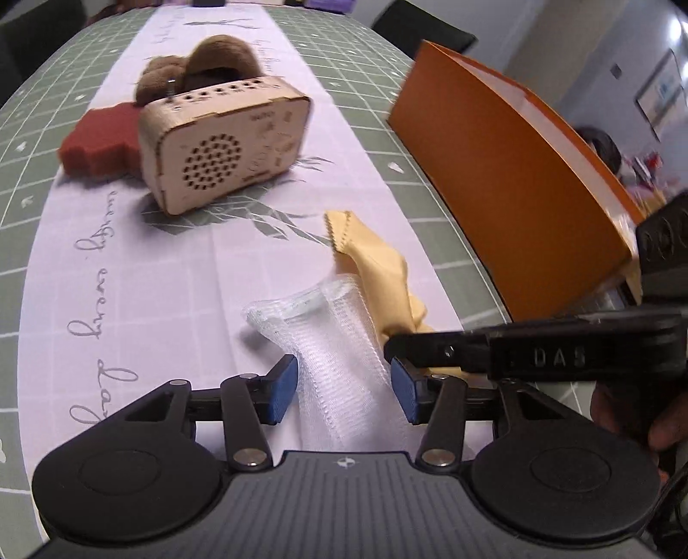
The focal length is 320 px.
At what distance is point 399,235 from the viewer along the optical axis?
25.0 cm

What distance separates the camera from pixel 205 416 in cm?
8.5

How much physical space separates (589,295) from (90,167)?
38.2cm

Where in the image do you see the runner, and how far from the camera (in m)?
(129, 280), 0.161 m

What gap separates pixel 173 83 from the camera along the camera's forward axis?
20.1 cm

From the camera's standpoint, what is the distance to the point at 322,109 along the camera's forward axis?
1.071ft

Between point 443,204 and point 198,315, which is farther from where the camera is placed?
point 443,204

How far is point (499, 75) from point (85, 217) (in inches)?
18.91

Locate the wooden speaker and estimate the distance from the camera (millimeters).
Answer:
(224, 146), 177 millimeters

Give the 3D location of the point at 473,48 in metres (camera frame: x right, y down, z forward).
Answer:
(0.572, -1.069, 1.061)

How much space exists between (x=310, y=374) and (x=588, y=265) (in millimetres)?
192

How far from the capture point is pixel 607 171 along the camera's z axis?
28.2cm

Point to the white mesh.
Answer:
(340, 344)

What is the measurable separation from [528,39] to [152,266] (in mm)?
3030

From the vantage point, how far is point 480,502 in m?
0.045

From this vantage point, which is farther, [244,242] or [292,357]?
[244,242]

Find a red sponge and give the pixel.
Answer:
[99, 138]

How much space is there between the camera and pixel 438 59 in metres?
0.256

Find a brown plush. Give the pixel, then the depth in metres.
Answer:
(215, 60), 0.183 metres

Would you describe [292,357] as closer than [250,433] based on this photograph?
No

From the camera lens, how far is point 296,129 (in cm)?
21.0

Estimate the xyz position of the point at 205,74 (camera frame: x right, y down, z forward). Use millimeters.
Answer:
(-113, -171, 198)
